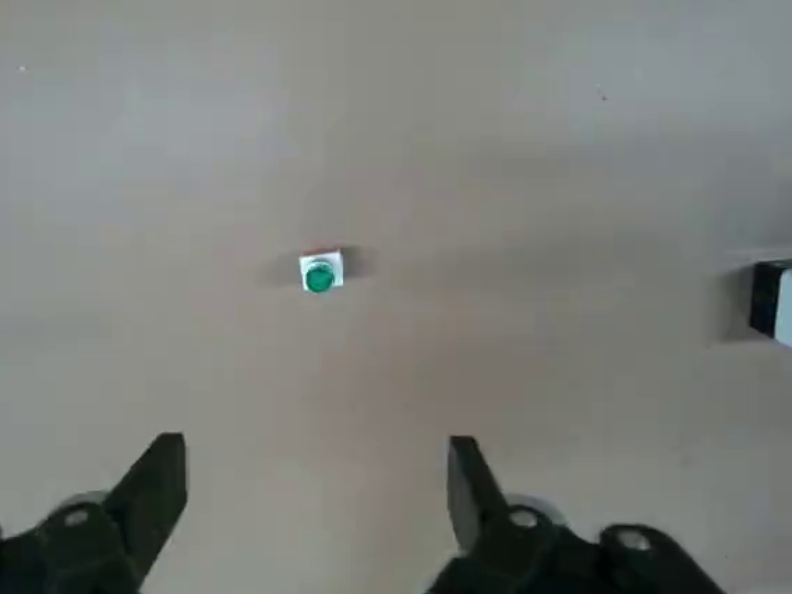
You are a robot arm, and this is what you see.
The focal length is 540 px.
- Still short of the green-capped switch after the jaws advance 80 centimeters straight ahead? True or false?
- false
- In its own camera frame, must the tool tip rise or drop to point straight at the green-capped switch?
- Up.
